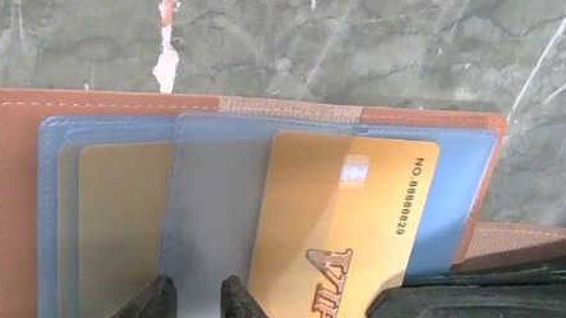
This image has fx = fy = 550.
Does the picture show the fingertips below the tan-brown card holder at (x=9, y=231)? yes
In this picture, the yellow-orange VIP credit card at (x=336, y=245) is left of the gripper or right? right
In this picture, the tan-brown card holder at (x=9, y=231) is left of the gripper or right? left
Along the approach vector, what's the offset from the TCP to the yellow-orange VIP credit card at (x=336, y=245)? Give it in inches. 0.8
